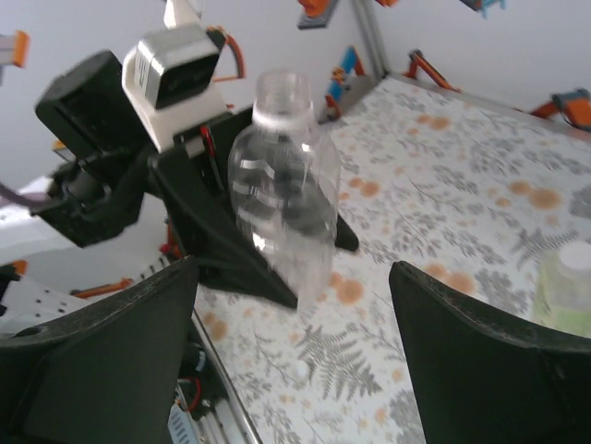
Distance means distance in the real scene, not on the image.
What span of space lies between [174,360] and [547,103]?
2.511 ft

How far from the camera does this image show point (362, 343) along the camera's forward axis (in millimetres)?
564

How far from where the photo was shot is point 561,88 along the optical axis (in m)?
0.61

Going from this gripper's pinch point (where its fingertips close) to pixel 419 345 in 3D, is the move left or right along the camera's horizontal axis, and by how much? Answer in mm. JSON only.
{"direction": "right", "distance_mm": 40}

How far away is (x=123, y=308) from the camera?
0.298 ft

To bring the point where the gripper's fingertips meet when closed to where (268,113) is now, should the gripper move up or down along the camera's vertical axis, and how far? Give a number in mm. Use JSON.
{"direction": "up", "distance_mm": 72}

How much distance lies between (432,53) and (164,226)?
2.375 ft

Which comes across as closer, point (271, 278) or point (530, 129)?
point (271, 278)

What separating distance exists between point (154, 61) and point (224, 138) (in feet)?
0.22

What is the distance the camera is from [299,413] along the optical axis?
0.54 meters

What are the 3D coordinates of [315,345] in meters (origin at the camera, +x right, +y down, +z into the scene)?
(0.030, 0.205, 0.595)

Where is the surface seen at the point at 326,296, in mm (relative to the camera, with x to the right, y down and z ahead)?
(51, 133, 637)

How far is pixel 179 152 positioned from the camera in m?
0.21

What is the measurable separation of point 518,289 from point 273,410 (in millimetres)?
406

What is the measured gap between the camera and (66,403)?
66 mm

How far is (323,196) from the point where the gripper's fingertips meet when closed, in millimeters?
72

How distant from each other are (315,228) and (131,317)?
14.1 centimetres

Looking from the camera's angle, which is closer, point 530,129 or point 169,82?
point 169,82

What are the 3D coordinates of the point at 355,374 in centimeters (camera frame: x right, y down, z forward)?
(8.6, 23.0, 54.2)

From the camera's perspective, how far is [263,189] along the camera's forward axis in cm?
20.4

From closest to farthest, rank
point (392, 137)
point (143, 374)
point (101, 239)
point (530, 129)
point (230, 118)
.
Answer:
point (143, 374) → point (230, 118) → point (101, 239) → point (530, 129) → point (392, 137)

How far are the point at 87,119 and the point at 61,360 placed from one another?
264 millimetres

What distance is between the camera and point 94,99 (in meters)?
0.27

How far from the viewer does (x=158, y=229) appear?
861 millimetres

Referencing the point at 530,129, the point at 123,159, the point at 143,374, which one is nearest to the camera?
the point at 143,374

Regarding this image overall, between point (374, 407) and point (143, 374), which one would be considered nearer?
point (143, 374)

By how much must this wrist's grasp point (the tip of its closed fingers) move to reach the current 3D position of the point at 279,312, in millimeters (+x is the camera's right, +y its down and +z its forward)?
(-31, 147, 511)
